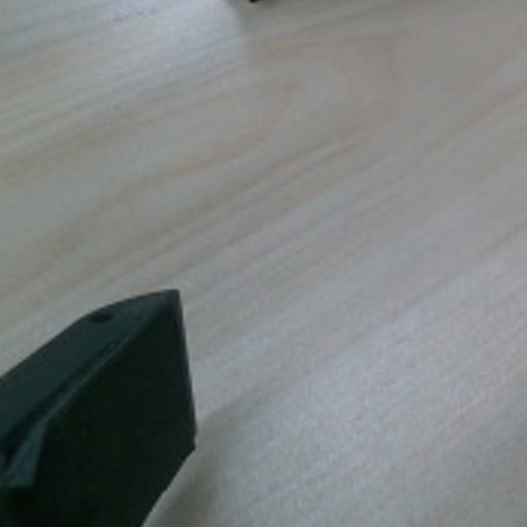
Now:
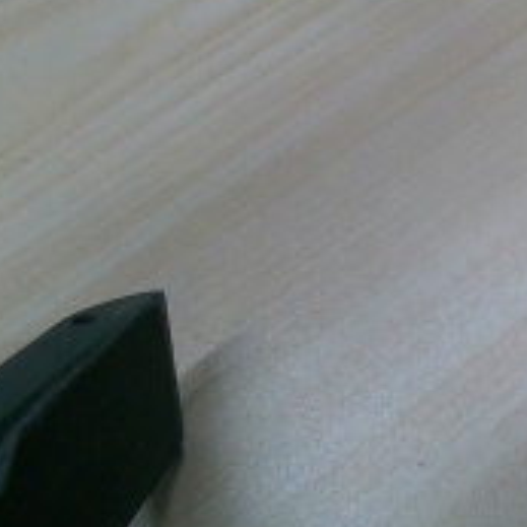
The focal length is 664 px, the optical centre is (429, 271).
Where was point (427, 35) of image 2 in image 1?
[390, 244]
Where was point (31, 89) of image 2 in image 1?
out of view
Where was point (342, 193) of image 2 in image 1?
[287, 421]
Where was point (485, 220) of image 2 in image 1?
[431, 466]
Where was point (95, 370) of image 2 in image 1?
on the gripper
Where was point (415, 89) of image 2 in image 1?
[373, 306]
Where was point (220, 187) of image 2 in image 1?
hidden
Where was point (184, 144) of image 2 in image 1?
hidden
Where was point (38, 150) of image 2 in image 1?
out of view
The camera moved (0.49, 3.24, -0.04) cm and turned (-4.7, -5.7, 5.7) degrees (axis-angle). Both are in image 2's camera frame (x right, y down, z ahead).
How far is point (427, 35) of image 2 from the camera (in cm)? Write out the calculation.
Same point in image 1: (390, 244)
Lens distortion: small
With the camera's turn undone = (390, 244) rotated by (4.7, 5.7, -5.7) degrees = (451, 190)
Shift in y = 190 - 35 = 155 px
Pixels from centre = 190 - 271 = -81 px
Depth = (focal length × move down - pixels from centre × move ahead) / shift = (664 × 3.24 - (-81) × (-0.04)) / 155 = (2151.36 - 3.24) / 155 = 2148.12 / 155 = 13.9 cm
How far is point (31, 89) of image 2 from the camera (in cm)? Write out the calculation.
Same point in image 1: out of view, so can't triangulate
Estimated depth ≈ 13.0 cm
